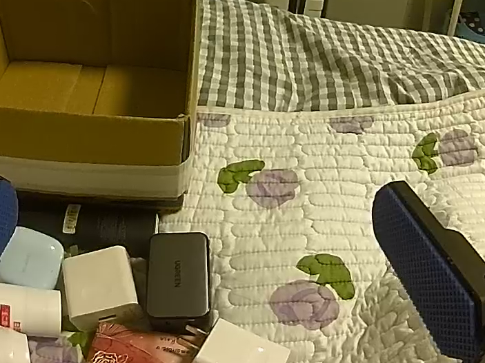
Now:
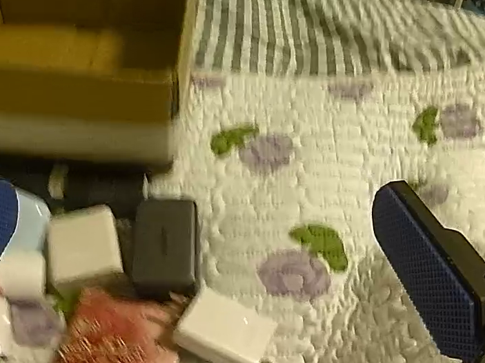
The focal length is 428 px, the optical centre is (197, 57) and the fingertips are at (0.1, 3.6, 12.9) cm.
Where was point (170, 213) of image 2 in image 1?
[182, 246]
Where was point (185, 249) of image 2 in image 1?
[197, 281]
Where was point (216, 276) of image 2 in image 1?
[228, 308]
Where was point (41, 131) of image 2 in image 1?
[52, 170]
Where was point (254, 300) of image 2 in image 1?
[266, 329]
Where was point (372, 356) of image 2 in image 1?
out of view
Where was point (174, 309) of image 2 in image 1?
[190, 340]
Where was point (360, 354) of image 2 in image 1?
out of view
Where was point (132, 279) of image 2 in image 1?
[147, 313]
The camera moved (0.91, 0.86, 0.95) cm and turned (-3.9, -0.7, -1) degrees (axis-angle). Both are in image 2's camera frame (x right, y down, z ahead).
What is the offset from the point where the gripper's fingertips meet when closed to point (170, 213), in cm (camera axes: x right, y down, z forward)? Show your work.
Match in image 1: (182, 246)
Lens distortion: noticeable, but triangulation still works here
Without the rotation = (182, 246) rotated by (3.9, 0.7, 1) degrees = (185, 212)
Shift in x = 185 - 170 = 15 px
Pixels from centre = 185 - 197 = -12 px
Depth = (focal length * move right - pixels from centre * move ahead) / shift = (428 * 0.91 - (-12) * 0.95) / 15 = (389.48 - (-11.4)) / 15 = 400.88 / 15 = 26.7 cm
Right of the camera: about -1.8 cm
Down from the camera: about 10.2 cm
Offset = (right, down, depth) - fingertips = (-1.8, 10.2, 26.7) - (0.1, 3.6, 12.9) = (-1.9, 6.6, 13.8) cm
Is that point where the fingertips would close? no
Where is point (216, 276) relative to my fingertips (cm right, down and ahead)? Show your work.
Match in image 1: (228, 308)
Lens distortion: too large to triangulate
Depth by eye: about 25.5 cm
Right of the camera: about 1.2 cm
Down from the camera: about 14.5 cm
Offset = (right, down, depth) - fingertips = (1.2, 14.5, 25.5) - (0.1, 3.6, 12.9) = (1.1, 10.9, 12.6) cm
Is that point where the fingertips would close? no
